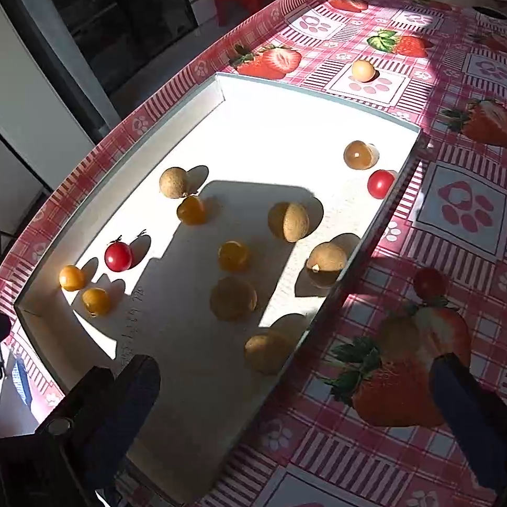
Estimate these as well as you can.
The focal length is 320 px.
(1) In the camera view, which way is the brown fruit located at <288, 221> from the red cherry tomato located at <381, 181>: left or right?
A: left B: right
Solution: A
(2) The tray located at <262, 143> doesn't move, so does the glossy cherry tomato located at <430, 284> have to travel farther from the camera or closer to the camera to get to it?
A: farther B: closer
Solution: A
(3) To get the glossy cherry tomato located at <430, 284> over to the brown fruit located at <288, 221>, would it have to go right or left in the image?
A: left B: right
Solution: A
(4) Across the image, toward the tray located at <262, 143>, which way does the red cherry tomato located at <381, 181> need to go? Left or right?
A: right B: left
Solution: B
(5) Considering the gripper fingers open to 0.04m, is the brown fruit located at <288, 221> too wide to fit between them?
A: No B: Yes
Solution: A
(6) Considering only the image's vertical axis, to reach the tray located at <262, 143>, which way does the glossy cherry tomato located at <430, 284> need to move?
A: down B: up
Solution: B
